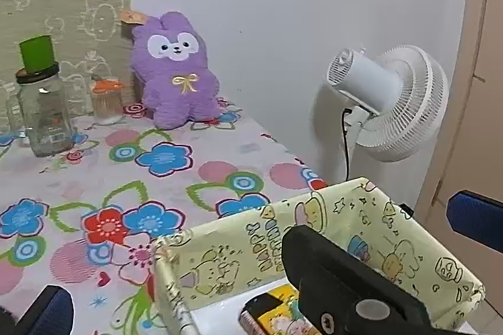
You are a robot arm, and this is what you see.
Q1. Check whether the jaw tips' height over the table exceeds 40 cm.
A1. no

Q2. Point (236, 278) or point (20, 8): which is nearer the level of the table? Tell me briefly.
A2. It's point (236, 278).

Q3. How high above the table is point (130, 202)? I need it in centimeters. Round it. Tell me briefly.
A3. It's 0 cm up.

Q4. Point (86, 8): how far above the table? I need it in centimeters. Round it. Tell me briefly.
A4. It's 21 cm up.

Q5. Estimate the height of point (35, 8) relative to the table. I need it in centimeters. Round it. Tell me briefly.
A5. It's 23 cm up.

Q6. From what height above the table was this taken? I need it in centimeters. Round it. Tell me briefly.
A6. It's 27 cm up.

